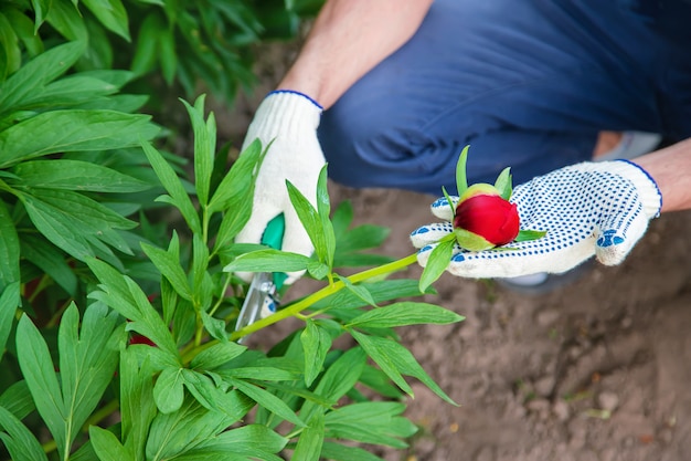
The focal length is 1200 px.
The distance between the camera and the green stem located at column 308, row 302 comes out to 97.2cm.
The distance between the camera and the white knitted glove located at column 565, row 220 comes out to 107.4cm.
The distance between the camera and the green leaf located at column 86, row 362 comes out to 97.9cm.
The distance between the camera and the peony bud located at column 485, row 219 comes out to 88.1cm.
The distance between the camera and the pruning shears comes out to 109.8cm.
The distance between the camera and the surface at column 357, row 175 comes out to 144.6cm.
